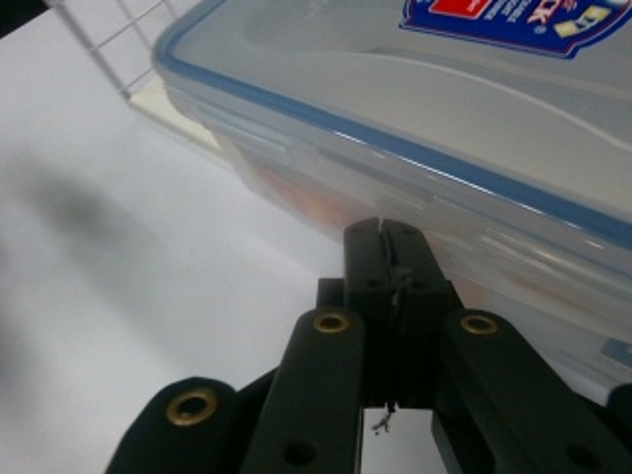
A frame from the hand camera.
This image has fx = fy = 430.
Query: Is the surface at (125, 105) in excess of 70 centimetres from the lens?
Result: No.
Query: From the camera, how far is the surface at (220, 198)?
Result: About 21.1 centimetres.
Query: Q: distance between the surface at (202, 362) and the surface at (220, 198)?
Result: About 8.2 centimetres.
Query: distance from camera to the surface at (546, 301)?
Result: About 9.0 centimetres.
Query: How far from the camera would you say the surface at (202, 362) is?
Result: About 16.3 centimetres.
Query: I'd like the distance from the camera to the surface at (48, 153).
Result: About 26.9 centimetres.
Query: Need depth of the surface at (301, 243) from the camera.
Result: About 18.4 centimetres.
